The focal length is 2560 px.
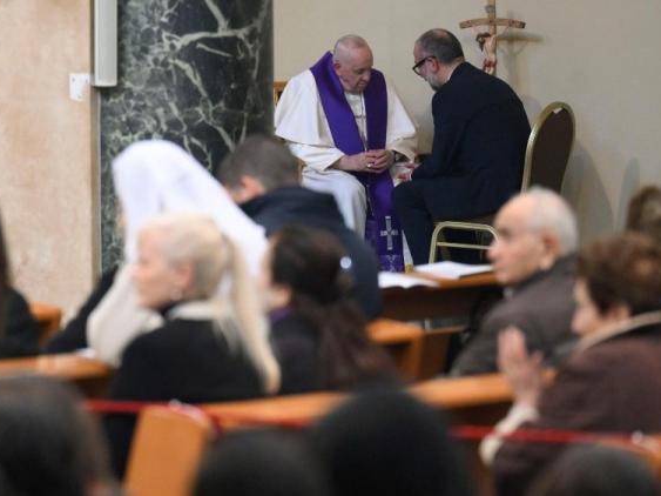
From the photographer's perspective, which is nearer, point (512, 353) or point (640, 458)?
point (640, 458)

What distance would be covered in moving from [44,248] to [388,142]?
3787 millimetres

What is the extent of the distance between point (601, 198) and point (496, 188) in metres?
1.06

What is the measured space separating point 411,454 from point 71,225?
355 inches

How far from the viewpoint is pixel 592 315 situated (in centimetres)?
606

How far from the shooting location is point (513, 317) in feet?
22.9

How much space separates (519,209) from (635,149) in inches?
311

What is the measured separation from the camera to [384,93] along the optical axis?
16182 millimetres

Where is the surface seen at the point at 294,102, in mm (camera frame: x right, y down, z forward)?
(-229, -911, 16102)

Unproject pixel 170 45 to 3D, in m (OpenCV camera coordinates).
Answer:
(-0.72, -0.91, 11.53)

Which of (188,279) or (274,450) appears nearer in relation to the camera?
(274,450)

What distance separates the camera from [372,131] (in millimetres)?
16040

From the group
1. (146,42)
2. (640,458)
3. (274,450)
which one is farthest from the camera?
(146,42)

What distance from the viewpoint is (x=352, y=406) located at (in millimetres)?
3745

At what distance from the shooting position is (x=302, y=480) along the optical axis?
11.0 feet

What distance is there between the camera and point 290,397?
6.24 meters

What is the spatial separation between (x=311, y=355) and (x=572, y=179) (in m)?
9.29

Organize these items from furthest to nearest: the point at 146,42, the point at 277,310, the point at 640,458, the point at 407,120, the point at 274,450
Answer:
1. the point at 407,120
2. the point at 146,42
3. the point at 277,310
4. the point at 640,458
5. the point at 274,450

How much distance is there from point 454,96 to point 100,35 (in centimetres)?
392

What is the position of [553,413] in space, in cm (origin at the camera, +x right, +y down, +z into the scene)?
(51, 38, 588)

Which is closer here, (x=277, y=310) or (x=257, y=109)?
(x=277, y=310)

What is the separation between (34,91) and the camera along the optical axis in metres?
12.7

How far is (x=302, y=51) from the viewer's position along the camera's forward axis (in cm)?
1793
